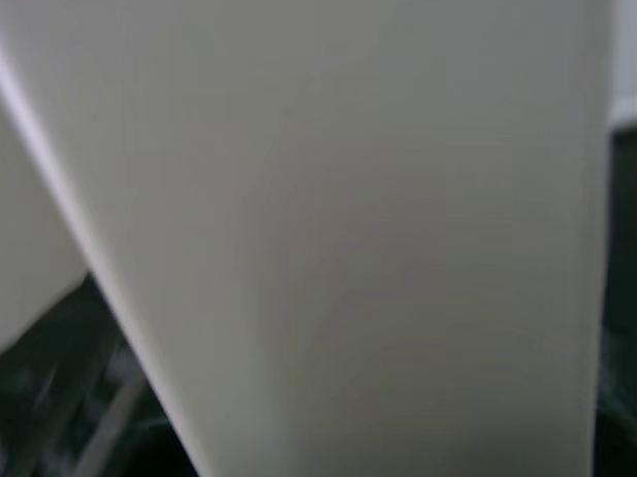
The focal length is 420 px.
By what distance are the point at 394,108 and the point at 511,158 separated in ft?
0.045

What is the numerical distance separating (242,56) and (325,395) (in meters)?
0.044

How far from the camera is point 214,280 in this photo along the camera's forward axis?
0.155 feet

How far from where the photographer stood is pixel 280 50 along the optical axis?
0.035 meters

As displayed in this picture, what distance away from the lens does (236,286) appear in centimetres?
4.8

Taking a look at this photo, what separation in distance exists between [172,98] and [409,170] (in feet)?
0.075

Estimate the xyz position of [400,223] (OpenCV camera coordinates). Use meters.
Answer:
(0.009, -0.002, 0.045)

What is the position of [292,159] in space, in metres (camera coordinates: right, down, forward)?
(-0.003, -0.008, 0.041)

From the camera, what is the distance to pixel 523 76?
0.131 feet

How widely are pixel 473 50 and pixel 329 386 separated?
0.142 feet

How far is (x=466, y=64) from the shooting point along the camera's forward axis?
0.039m

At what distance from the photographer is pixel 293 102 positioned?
0.127ft

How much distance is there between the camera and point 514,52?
0.039 m

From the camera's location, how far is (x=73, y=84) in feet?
0.109

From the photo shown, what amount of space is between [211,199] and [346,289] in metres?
0.018

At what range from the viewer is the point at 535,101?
4.1 cm

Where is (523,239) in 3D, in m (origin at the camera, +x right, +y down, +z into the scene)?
(0.023, 0.000, 0.047)

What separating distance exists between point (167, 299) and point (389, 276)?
26 mm
